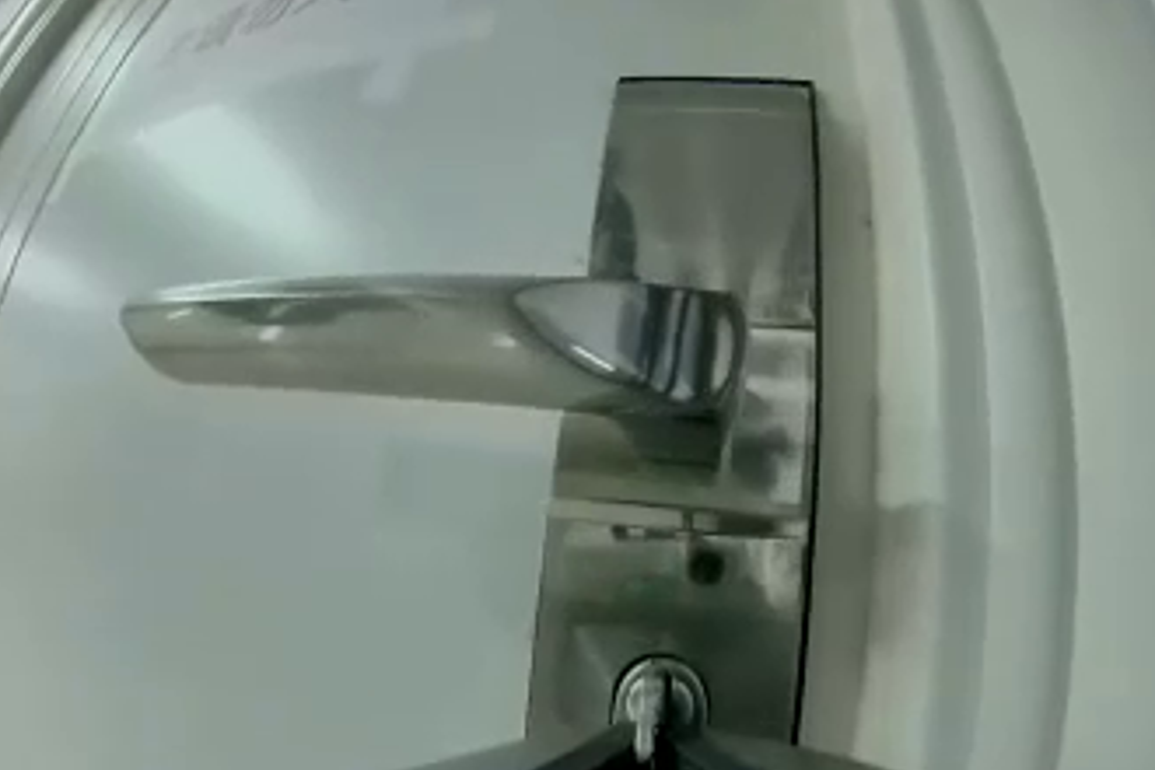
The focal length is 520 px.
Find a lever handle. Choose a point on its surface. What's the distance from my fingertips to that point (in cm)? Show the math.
Where the fingertips would meet: at (618, 712), depth ≈ 10.7 cm
Lever handle: at (544, 344), depth ≈ 7.6 cm
Ahead = object depth - fingertip depth = 7.6 - 10.7 = -3.1 cm
Right of the fingertips ≈ -0.9 cm
Down from the fingertips ≈ -7.1 cm
Total distance = √(ahead² + right² + down²) = √((-3.1)² + (-0.9)² + (-7.1)²) = 7.8 cm
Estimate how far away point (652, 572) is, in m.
0.12
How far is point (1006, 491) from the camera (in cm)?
9.8
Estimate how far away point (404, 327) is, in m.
0.08
